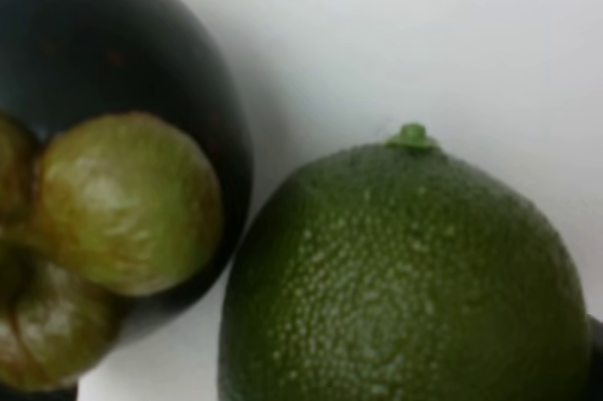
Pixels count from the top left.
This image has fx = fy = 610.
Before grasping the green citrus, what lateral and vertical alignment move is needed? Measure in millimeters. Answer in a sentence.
The offset is 11mm right and 33mm up.
